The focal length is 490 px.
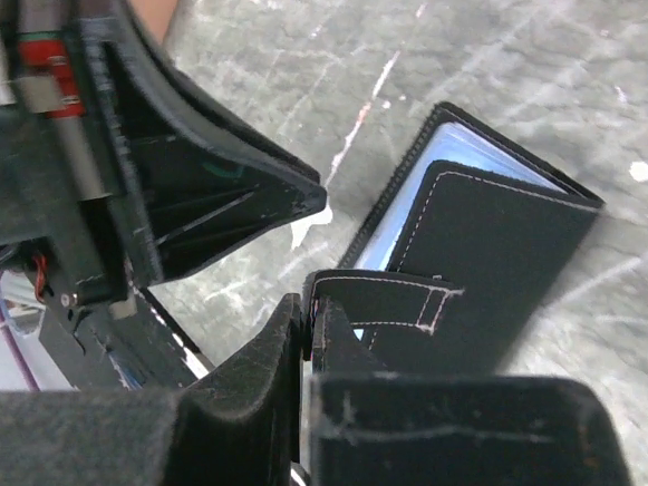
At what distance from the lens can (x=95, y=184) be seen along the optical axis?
14.1 centimetres

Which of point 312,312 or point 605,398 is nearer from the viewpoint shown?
point 312,312

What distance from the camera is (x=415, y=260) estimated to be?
0.551 feet

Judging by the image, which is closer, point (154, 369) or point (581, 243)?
point (581, 243)

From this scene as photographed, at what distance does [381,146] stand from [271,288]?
104 millimetres

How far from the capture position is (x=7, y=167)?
0.133 m

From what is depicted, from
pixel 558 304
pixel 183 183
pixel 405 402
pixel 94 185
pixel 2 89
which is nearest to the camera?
pixel 405 402

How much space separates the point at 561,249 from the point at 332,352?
0.406ft

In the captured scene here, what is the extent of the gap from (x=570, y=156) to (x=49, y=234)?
187mm

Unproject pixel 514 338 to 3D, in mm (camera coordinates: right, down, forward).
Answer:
(79, 39, 197)

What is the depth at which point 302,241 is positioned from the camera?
26.7 cm

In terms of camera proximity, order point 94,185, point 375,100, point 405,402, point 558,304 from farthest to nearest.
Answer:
1. point 375,100
2. point 558,304
3. point 94,185
4. point 405,402

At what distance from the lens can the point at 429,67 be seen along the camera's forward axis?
22.0 centimetres

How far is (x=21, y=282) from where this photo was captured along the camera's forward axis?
0.445 meters

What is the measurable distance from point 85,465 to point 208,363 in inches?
11.75

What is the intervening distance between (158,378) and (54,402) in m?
0.335

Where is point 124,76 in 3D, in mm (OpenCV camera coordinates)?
(-54, -45, 131)

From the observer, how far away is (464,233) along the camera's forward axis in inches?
6.64

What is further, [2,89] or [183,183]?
[183,183]

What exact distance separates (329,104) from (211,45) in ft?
0.320

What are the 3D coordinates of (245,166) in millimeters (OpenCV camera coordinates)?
(-29, -28, 180)

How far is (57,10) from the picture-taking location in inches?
4.65

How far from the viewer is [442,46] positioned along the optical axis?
216 mm
